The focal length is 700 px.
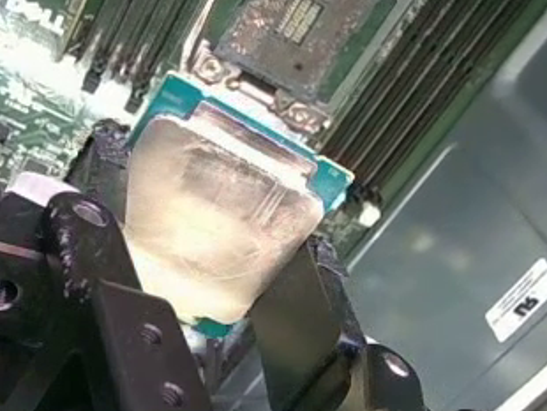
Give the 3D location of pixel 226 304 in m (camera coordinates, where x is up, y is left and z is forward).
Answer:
(-0.022, 0.011, 0.158)

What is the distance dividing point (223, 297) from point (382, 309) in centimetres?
18.9

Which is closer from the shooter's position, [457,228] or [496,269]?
[496,269]

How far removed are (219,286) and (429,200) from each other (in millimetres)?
202

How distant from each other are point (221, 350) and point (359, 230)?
0.11 m

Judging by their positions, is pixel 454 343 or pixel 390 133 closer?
pixel 454 343

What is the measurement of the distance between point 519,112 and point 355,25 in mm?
77

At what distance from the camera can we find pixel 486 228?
11.61 inches

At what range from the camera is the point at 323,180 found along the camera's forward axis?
14.9 cm

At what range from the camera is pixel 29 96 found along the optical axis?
31.1 cm

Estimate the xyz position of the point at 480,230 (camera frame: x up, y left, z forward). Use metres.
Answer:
(-0.011, -0.082, 0.298)

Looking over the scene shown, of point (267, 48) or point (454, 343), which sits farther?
point (267, 48)

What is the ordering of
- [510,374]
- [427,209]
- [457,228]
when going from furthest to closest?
[427,209] → [457,228] → [510,374]

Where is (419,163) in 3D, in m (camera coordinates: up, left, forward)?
(0.019, -0.068, 0.353)

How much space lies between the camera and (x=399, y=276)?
33.2cm

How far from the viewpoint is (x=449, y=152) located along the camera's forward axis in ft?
1.12

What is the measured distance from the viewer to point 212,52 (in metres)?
0.31

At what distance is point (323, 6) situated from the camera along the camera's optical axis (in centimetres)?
30.7

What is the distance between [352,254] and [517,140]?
10.3cm

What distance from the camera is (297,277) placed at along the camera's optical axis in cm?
14.9

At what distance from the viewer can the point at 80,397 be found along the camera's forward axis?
3.37 inches

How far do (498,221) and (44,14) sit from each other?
0.20m

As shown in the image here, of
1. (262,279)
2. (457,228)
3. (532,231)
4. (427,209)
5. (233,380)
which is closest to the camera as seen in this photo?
(262,279)
